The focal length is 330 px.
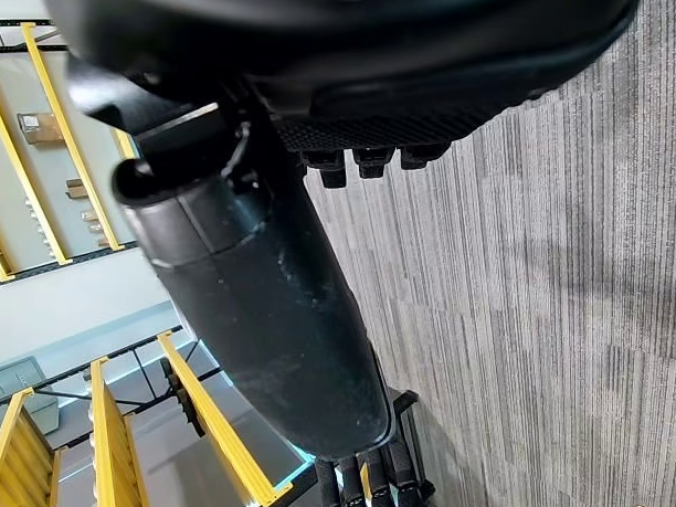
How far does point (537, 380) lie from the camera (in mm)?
774

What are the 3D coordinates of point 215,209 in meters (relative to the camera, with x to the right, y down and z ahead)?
(-0.022, -0.008, 0.062)

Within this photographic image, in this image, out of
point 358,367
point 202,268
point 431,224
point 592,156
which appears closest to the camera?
point 202,268

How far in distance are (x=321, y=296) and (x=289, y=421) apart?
0.037m

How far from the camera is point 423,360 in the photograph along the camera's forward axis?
1.059 metres

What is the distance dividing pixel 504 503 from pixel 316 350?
1.231m

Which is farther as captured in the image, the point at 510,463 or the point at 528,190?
the point at 510,463

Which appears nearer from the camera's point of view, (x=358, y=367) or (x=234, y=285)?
(x=234, y=285)

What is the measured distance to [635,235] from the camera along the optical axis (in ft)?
1.791

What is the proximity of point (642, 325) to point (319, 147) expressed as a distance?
0.745 metres

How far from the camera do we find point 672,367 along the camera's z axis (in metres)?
0.557

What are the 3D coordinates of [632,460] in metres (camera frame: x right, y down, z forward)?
(0.596, 0.419, 0.653)

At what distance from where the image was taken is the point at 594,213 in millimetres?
583

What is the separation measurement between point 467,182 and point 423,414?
31.90 inches

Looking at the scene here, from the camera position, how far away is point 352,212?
1.135 metres

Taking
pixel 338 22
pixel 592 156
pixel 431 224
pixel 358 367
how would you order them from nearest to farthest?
pixel 338 22
pixel 358 367
pixel 592 156
pixel 431 224

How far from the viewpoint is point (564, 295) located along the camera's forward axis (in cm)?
66.7

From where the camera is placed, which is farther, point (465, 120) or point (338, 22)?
point (465, 120)

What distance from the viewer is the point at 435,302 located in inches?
37.34

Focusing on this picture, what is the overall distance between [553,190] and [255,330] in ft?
2.302

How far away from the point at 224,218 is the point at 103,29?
0.100 feet

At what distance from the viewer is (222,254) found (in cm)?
6.5

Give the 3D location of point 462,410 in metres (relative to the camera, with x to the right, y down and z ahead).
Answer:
(0.372, 0.472, 0.986)
